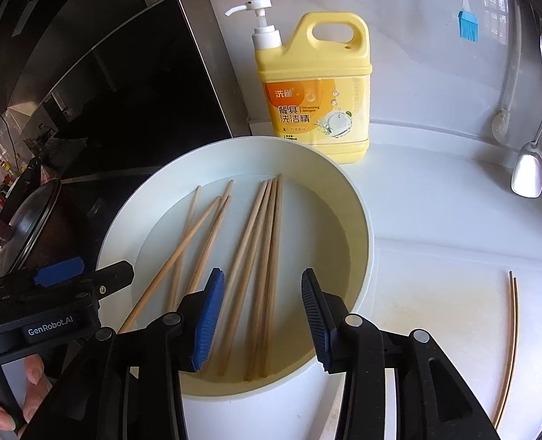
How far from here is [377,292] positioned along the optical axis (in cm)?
20.5

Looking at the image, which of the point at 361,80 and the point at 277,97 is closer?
the point at 361,80

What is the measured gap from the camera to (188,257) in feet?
0.852

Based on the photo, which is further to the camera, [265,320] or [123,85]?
[123,85]

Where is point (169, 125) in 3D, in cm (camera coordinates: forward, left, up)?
(33.7, 16.8, 15.9)

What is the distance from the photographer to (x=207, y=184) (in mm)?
326

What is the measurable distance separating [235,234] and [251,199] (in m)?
0.052

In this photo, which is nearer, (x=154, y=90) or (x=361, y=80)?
(x=361, y=80)

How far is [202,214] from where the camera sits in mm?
291

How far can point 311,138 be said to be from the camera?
29.6 cm

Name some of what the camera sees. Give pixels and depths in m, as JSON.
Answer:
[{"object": "yellow detergent bottle", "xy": [318, 90], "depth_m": 0.238}, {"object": "white basin", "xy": [352, 207], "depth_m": 0.208}, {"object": "wooden chopsticks", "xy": [261, 267], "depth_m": 0.228}, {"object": "white bench", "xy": [449, 207], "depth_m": 0.250}]

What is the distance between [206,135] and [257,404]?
0.369 meters

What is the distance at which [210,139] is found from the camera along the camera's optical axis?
1.144 ft

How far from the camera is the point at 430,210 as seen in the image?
255mm

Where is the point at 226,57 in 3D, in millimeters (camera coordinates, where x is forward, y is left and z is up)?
(290, 67, 252)

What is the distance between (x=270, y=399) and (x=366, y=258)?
15.7 cm

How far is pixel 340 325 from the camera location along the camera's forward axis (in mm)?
74

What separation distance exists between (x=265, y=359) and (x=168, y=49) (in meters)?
0.376
